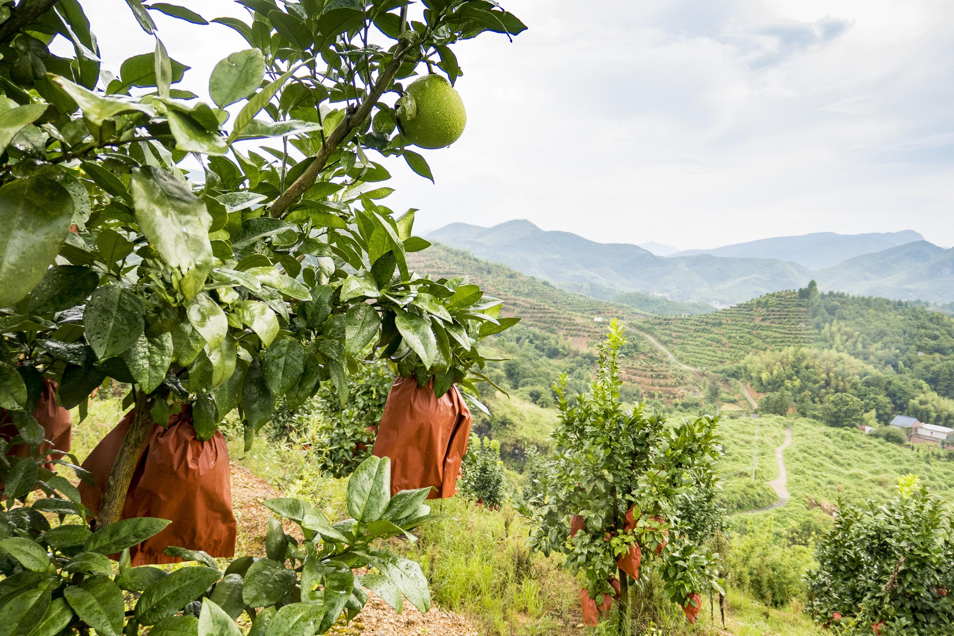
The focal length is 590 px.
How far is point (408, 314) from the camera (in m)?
1.090
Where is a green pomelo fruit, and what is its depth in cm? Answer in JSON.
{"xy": [433, 114], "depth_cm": 110.4}
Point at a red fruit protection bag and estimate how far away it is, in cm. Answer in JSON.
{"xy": [171, 488], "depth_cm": 111.5}
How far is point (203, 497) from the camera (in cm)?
111.9
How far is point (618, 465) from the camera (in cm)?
164.2
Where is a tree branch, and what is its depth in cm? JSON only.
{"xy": [342, 133], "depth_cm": 109.7}
